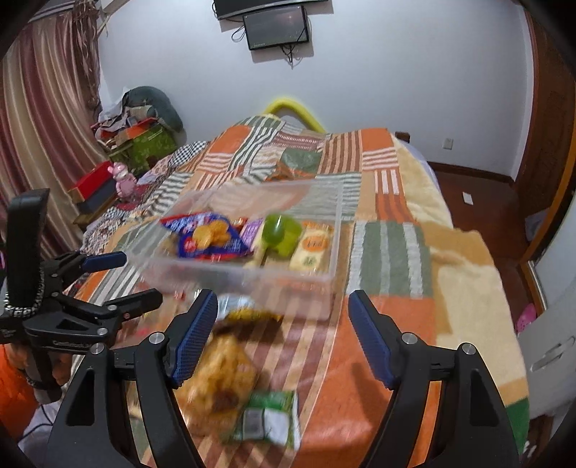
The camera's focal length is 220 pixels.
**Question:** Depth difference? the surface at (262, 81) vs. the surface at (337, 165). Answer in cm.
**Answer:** 67.6

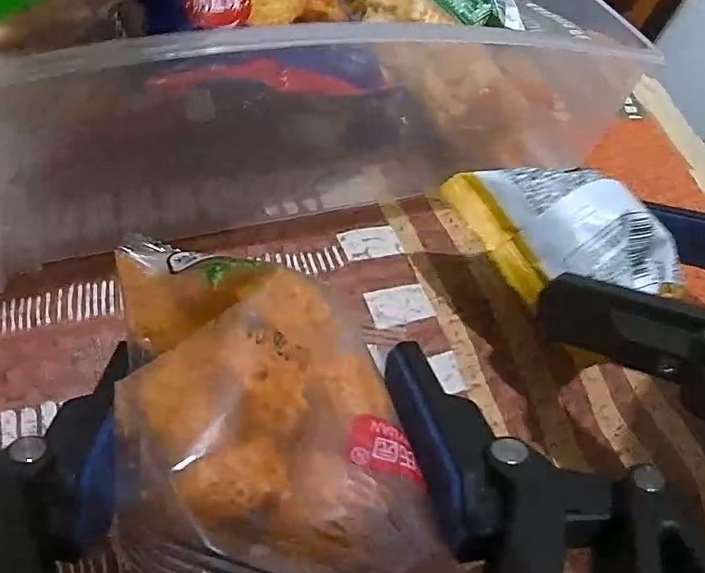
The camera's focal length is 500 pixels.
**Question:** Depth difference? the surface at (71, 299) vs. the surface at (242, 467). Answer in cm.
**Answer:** 5.3

